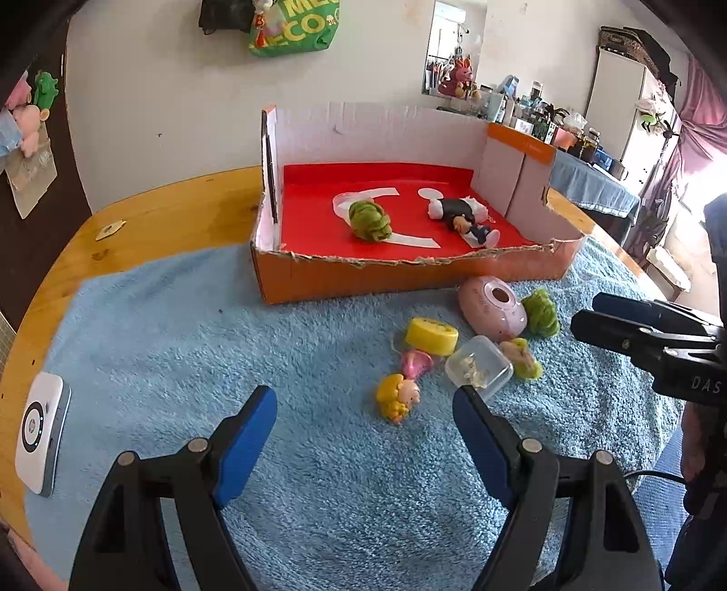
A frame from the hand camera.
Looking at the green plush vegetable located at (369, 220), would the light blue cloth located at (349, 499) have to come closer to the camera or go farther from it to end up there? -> farther
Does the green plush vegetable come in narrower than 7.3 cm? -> yes
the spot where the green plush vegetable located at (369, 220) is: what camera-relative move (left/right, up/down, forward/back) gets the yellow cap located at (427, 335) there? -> left 3.0 cm, up 8.6 cm and forward 6.6 cm
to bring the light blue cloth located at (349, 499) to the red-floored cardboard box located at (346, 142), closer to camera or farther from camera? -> farther
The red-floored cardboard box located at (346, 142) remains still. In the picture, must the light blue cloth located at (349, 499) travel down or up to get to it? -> up
